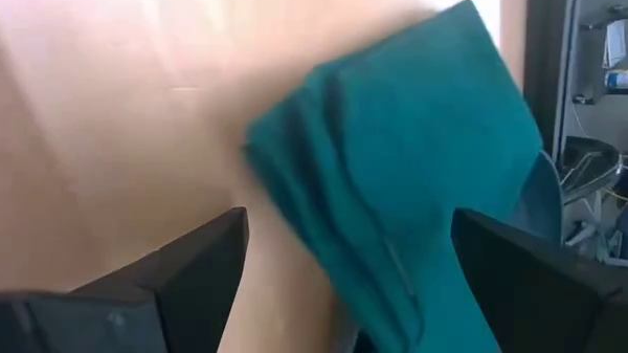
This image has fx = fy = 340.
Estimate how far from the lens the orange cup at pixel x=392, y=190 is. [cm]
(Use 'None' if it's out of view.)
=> None
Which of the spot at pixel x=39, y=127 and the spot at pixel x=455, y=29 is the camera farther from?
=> Of the pair the spot at pixel x=39, y=127 and the spot at pixel x=455, y=29, the one farther out is the spot at pixel x=455, y=29.
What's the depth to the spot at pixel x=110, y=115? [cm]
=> The camera sees the spot at pixel x=110, y=115 at a depth of 8.6 centimeters.
